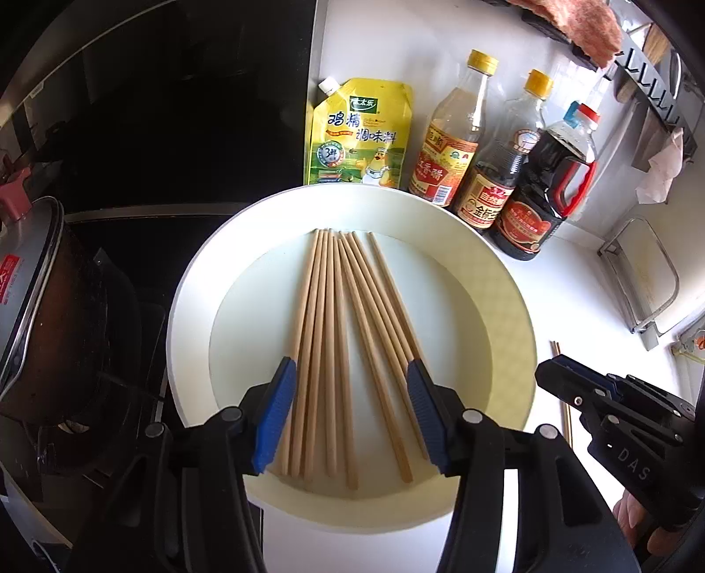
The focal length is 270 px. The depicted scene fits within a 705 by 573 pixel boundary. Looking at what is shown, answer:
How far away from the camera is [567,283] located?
14.19 inches

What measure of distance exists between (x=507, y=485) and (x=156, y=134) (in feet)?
1.81

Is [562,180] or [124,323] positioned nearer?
[124,323]

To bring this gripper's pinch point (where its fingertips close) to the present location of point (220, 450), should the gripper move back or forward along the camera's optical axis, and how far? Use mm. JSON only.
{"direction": "back", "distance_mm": 72}

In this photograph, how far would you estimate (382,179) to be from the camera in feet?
1.12

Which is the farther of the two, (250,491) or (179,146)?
(179,146)

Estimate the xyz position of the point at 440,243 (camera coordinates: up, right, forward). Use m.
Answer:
(0.056, 0.096, 0.279)

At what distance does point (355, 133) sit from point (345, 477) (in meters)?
0.37

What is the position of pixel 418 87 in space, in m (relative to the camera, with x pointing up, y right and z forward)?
(0.261, 0.084, 0.258)

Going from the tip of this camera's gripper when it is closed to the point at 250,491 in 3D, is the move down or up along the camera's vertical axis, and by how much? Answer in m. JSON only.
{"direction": "down", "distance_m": 0.073}

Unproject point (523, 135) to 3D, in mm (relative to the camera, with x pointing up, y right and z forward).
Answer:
(182, 196, 223)

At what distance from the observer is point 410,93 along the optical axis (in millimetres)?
265

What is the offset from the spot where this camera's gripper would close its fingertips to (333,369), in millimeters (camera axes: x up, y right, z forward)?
(-25, -15, 81)

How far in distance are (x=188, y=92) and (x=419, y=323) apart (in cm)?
34.3

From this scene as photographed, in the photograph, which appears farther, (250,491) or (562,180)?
(562,180)

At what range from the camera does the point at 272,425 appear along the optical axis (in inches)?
3.18

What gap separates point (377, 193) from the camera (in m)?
0.26

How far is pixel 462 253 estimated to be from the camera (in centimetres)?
26.6

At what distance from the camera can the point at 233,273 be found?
9.38 inches

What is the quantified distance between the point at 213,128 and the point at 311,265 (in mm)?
195

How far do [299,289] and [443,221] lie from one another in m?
0.16

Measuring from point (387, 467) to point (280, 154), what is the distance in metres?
0.32

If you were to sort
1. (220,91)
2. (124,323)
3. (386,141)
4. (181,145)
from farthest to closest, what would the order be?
(386,141), (181,145), (220,91), (124,323)

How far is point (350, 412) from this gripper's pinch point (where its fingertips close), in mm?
85

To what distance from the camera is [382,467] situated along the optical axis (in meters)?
0.17

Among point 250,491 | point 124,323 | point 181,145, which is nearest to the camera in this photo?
point 250,491

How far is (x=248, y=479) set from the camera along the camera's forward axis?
12.6 cm
